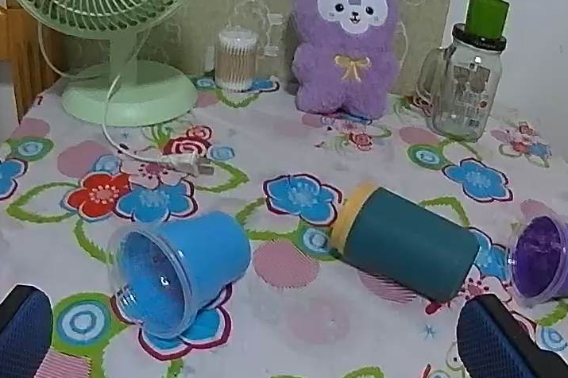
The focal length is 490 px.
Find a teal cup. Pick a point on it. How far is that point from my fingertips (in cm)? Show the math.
Where the fingertips would meet: pixel (250, 276), depth ≈ 13.1 cm
Teal cup: pixel (407, 244), depth ≈ 34.5 cm
Forward = object depth - fingertip depth = 34.5 - 13.1 = 21.4 cm
Right of the fingertips ≈ 11.5 cm
Down from the fingertips ≈ 3.6 cm
Straight-line distance = √(forward² + right² + down²) = √(21.4² + 11.5² + 3.6²) = 24.6 cm
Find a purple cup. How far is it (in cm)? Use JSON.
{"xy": [562, 260], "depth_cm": 31.5}
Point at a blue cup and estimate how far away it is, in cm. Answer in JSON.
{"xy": [180, 268], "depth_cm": 28.1}
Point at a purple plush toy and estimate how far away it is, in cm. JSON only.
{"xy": [347, 33], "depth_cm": 58.3}
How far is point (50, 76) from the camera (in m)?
0.657
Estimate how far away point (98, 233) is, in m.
0.389
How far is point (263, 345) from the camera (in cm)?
30.8
